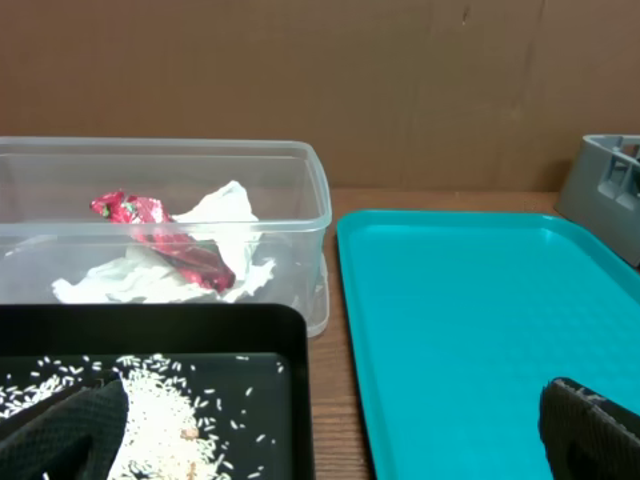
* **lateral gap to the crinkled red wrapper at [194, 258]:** 9.8cm left
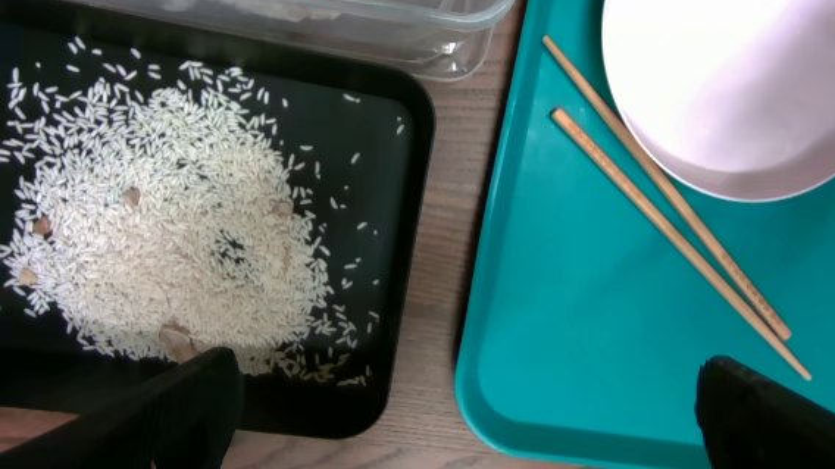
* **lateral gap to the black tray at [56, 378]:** 21.8cm left
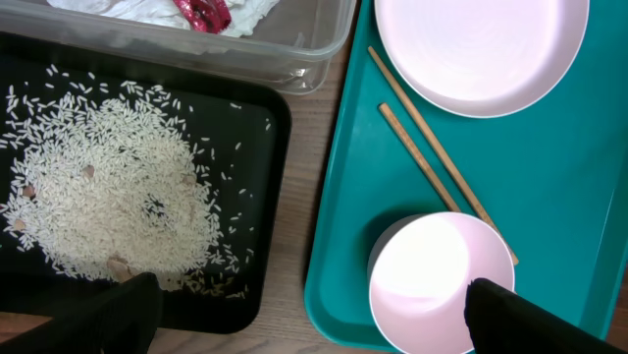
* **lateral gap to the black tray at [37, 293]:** 21.8cm left
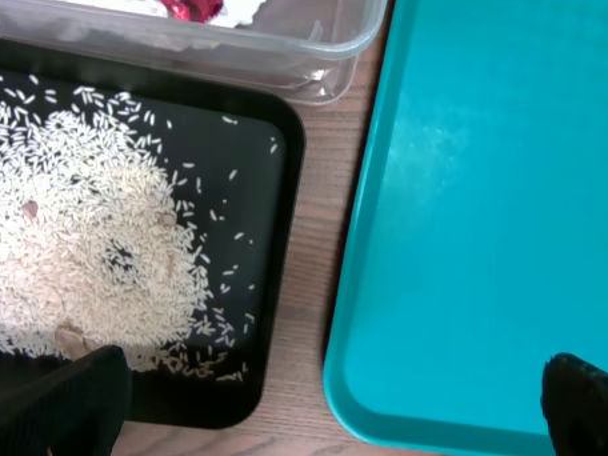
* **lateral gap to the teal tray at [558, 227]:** 15.1cm right
